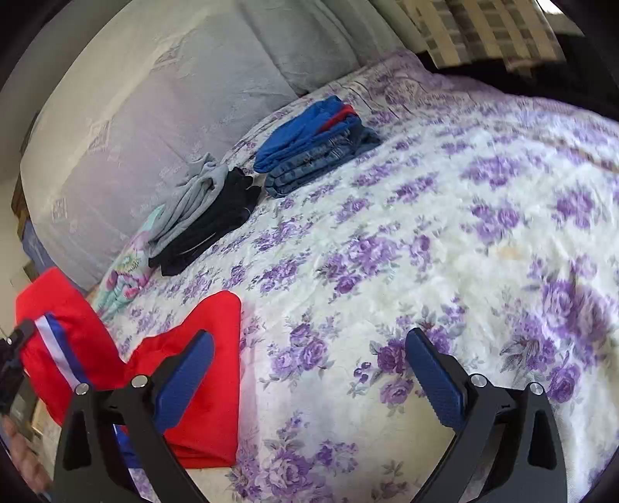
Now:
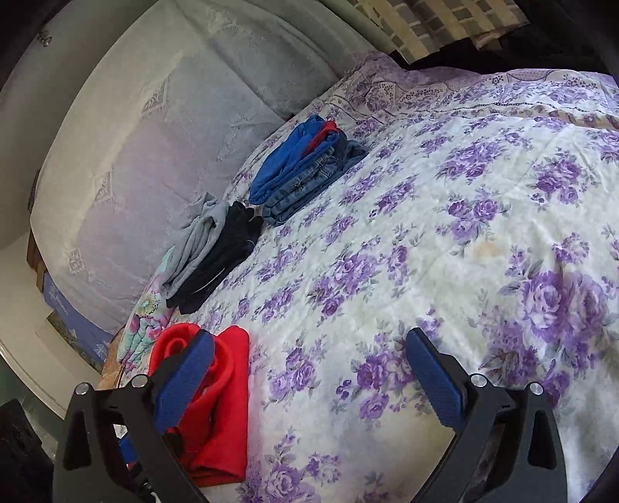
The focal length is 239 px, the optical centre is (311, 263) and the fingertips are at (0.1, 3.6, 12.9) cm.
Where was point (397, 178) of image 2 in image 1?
[416, 171]
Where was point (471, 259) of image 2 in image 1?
[494, 259]
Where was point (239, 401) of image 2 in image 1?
[230, 375]
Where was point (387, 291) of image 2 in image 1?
[409, 276]
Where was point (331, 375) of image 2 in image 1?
[347, 356]
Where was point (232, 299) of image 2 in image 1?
[224, 265]
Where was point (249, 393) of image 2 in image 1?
[243, 368]
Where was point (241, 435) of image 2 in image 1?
[231, 414]
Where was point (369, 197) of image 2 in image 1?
[386, 184]
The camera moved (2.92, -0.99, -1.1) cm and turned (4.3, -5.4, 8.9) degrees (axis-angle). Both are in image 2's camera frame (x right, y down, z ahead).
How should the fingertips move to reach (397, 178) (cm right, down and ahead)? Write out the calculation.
Same point in image 1: (416, 171)
Lens distortion: too large to triangulate
Depth ≈ 24.7 cm
Right of the camera ≈ 9.8 cm
Down from the camera ≈ -9.7 cm
Offset = (right, down, depth) − fingertips = (9.8, -9.7, 24.7) − (0.1, 3.6, 12.9) = (9.7, -13.3, 11.8) cm
Between the fingers? no
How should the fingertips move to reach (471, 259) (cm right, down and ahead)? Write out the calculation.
Same point in image 1: (494, 259)
Lens distortion: too large to triangulate
Depth ≈ 11.2 cm
Right of the camera ≈ 9.0 cm
Down from the camera ≈ -0.2 cm
Offset = (right, down, depth) − fingertips = (9.0, -0.2, 11.2) − (0.1, 3.6, 12.9) = (8.9, -3.8, -1.7) cm
Between the fingers? no
